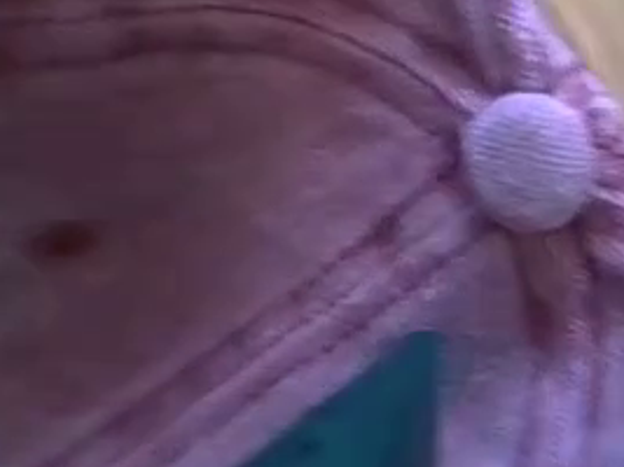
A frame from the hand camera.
distance from camera to the top button at (527, 159) in cm? Answer in JSON.
Answer: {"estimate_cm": 9.6}
distance from camera to point (482, 229) in cm? Answer in JSON.
Answer: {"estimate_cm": 10.6}
distance from camera to point (241, 71) in cm? Answer in JSON.
Answer: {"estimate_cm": 12.0}
distance from camera to point (220, 255) in cm? Answer in JSON.
Answer: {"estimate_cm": 12.4}
distance from camera to point (594, 171) in cm? Answer in JSON.
Answer: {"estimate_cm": 9.5}
distance from camera to point (283, 346) in cm? Answer in JSON.
Answer: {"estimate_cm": 11.8}
Is it more than 7 cm from the camera to point (583, 325)? Answer in JSON.
Answer: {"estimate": true}
what is distance between the top button at (527, 159) and point (587, 87)
[cm] Answer in JSON.
Answer: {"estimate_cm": 1.4}
